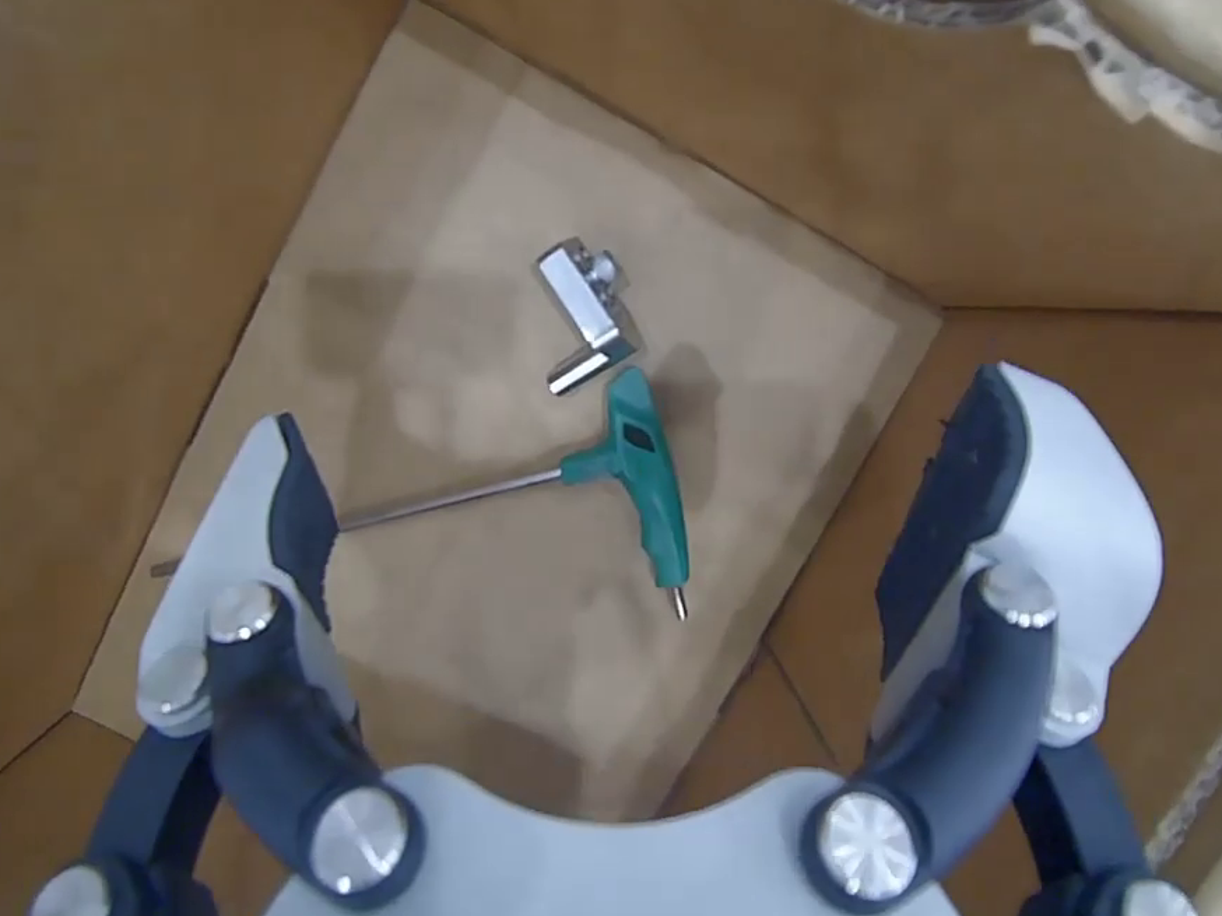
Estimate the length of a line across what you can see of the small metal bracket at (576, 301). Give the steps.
Actual size ≈ 4.5 cm
Opposite edges: (559, 243), (597, 374)
Size in the image = √((597 − 559)² + (374 − 243)²) = 136 px
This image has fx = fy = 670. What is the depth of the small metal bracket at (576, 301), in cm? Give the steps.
Distance = focal length × actual size / size in the image = 670 × 4.5 / 136 = 22.2 cm
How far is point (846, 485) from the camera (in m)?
0.25
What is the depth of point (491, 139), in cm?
21.9
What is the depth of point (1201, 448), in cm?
13.7
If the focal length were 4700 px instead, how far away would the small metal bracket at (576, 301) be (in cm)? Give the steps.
Distance = focal length × actual size / size in the image = 4700 × 4.5 / 136 = 155.5 cm
